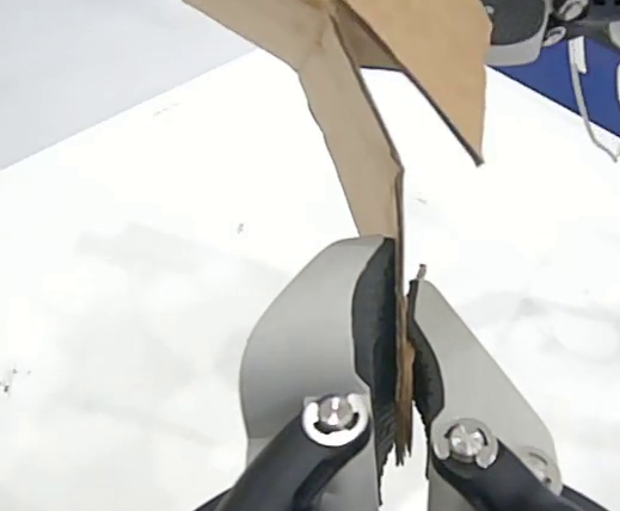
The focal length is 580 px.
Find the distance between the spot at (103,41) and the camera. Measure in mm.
1858 mm
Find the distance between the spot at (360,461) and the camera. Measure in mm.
83 mm
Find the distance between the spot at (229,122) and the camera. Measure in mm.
517 mm
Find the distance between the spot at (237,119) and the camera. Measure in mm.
522 mm
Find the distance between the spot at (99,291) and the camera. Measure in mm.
369 mm
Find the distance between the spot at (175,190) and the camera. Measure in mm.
445 mm
